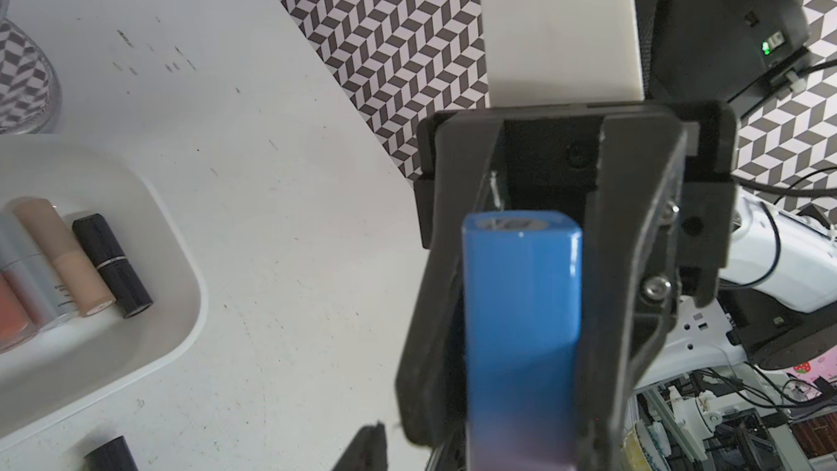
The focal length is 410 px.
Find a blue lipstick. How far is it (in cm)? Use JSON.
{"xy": [521, 312], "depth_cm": 8.1}
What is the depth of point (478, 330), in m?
0.08
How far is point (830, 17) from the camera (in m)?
0.55
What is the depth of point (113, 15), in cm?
45.7
